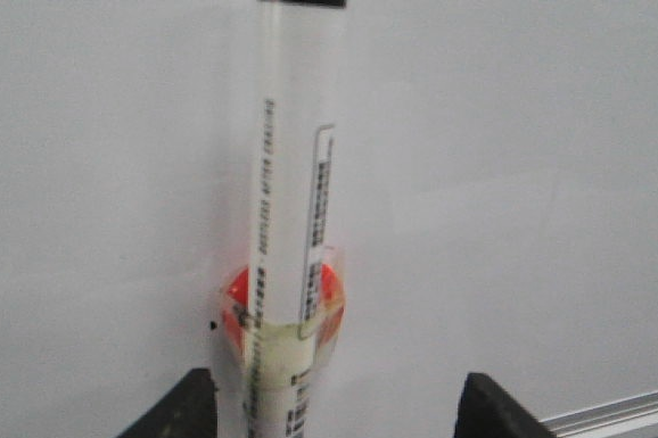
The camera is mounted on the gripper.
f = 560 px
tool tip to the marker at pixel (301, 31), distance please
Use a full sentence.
The Euclidean distance from the gripper fingertips to the marker at pixel (301, 31) is 2.9 in.

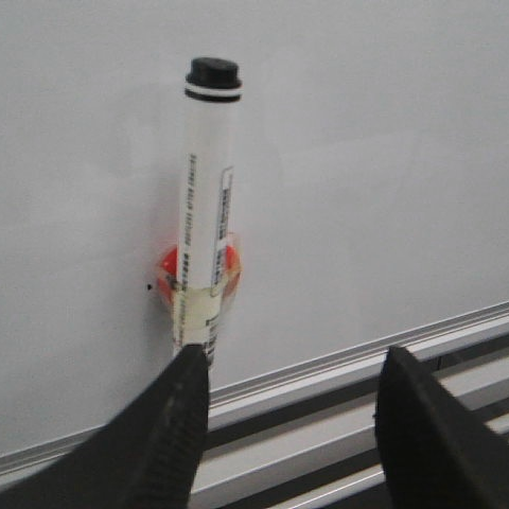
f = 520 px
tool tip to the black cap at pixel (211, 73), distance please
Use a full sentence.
The Euclidean distance from the gripper fingertips to the black cap at pixel (211, 73) is 3.3 in.

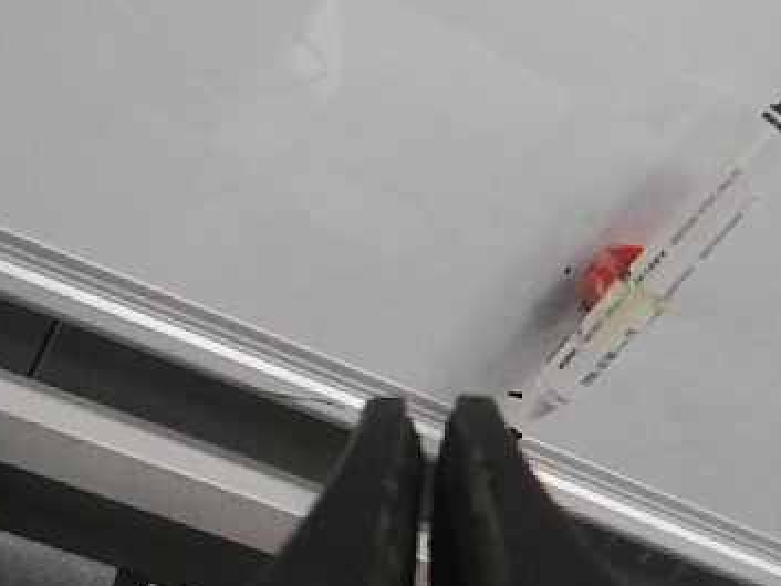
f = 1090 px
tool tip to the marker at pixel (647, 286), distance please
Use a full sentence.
The Euclidean distance from the gripper fingertips to the marker at pixel (647, 286) is 8.5 in.

